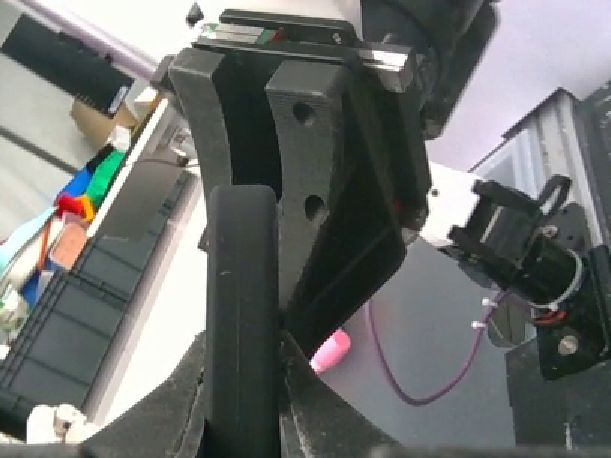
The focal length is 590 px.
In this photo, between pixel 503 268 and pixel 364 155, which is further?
pixel 503 268

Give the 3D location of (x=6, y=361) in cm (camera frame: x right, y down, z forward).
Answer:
(-112.2, 49.5, 209.2)

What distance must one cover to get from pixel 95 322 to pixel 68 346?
153mm

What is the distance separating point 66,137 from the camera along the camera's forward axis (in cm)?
310.0

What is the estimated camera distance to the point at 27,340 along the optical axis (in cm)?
216.7

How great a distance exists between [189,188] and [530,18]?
2402mm

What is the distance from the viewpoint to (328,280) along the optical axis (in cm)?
22.2

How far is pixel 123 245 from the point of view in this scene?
259.0 centimetres

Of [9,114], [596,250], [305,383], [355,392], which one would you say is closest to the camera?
[305,383]

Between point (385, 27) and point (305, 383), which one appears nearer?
point (305, 383)

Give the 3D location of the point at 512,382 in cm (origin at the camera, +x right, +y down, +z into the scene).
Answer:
(20.5, 15.3, 59.5)

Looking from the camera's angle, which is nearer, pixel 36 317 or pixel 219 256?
pixel 219 256

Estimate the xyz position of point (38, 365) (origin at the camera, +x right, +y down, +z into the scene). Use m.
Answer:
(-1.022, 0.521, 2.142)

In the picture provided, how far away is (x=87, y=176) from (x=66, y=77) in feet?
6.665

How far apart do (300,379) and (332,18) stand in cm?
11.3

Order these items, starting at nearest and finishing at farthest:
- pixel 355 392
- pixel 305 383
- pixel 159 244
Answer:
pixel 305 383 → pixel 355 392 → pixel 159 244

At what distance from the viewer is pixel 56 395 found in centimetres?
212.0

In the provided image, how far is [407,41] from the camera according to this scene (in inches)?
8.40

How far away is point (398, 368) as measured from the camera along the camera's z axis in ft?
2.571

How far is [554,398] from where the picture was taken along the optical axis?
543mm

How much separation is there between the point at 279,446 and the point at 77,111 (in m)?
3.367

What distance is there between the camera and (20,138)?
9.698 feet

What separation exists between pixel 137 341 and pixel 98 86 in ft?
5.426
